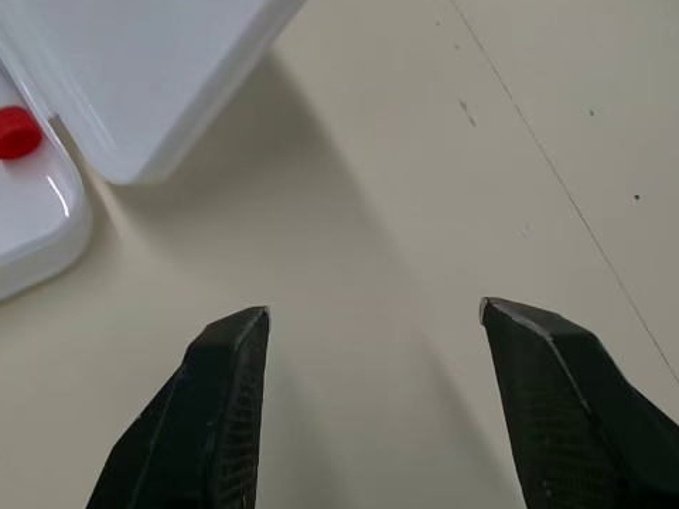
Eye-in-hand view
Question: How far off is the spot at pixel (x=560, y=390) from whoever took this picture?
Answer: 7.1 centimetres

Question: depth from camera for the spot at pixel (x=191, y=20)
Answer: 12.2 centimetres

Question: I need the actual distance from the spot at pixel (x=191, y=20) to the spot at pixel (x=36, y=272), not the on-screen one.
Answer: 7.4 centimetres

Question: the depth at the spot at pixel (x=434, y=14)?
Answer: 22.3 centimetres

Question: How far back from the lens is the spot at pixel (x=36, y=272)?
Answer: 13.9 centimetres

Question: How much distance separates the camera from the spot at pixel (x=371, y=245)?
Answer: 17.7 centimetres

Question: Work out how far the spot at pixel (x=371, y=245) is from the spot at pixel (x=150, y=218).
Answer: 6.7 centimetres

